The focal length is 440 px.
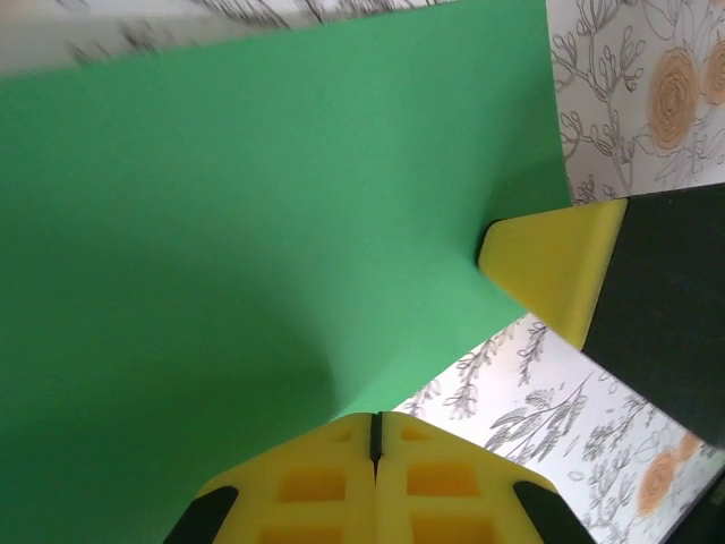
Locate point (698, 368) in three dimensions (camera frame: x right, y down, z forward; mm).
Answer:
(68, 20, 89)

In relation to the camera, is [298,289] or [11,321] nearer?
[11,321]

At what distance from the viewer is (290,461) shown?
7.1 cm

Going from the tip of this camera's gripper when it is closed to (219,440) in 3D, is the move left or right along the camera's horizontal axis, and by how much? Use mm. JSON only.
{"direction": "left", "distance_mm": 33}

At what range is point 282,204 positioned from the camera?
0.306 ft

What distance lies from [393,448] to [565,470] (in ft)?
0.49

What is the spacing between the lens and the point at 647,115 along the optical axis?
16.6cm

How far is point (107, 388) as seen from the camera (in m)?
0.08

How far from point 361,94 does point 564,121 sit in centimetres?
7.7

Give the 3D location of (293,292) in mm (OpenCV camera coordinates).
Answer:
(-16, 5, 99)

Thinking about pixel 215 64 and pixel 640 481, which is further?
pixel 640 481

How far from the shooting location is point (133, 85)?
0.07 meters

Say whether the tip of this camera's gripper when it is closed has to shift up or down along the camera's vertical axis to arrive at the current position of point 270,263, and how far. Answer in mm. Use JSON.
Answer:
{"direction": "up", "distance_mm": 36}

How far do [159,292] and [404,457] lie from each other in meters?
0.05

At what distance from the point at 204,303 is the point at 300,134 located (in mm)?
40

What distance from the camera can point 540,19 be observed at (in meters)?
0.13

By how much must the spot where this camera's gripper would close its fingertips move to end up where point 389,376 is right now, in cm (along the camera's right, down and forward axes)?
(0.4, -0.6, 2.7)

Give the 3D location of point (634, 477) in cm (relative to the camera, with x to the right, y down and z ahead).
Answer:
(14.0, 10.6, 22.7)

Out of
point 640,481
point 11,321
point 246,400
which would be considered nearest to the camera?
point 11,321

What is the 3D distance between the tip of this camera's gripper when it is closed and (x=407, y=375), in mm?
32

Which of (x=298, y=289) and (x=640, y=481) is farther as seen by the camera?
(x=640, y=481)

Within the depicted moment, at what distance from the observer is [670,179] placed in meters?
0.19

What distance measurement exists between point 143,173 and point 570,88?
5.03 inches

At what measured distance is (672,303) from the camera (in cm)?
9.1

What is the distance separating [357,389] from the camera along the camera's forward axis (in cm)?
11.5

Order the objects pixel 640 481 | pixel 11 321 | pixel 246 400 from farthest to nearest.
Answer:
pixel 640 481 > pixel 246 400 > pixel 11 321

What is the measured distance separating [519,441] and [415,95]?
0.13m
